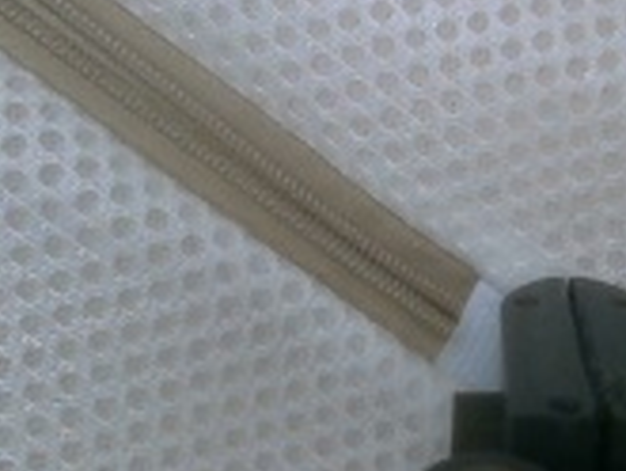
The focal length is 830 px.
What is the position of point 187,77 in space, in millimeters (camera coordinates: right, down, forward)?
(-14, -19, 105)

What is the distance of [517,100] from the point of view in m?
0.093

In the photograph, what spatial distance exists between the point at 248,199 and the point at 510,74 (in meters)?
0.034

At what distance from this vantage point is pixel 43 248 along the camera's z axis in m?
0.105

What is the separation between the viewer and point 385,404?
0.092m

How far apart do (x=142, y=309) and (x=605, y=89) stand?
59mm

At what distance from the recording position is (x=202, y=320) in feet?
0.325

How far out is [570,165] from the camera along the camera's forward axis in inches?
3.57

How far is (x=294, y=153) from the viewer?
3.95 inches

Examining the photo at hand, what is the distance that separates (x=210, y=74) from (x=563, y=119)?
4.2 centimetres

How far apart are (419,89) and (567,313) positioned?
3.2cm

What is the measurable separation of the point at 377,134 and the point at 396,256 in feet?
0.047

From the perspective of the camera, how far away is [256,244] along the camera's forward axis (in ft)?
0.326

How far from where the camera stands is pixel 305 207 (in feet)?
0.325

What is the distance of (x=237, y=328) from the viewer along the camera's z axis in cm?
9.8

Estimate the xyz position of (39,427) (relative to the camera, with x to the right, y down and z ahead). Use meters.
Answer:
(-0.031, 0.022, 0.103)

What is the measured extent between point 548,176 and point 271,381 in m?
0.039

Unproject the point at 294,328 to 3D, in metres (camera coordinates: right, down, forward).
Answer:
(-0.002, 0.011, 0.096)
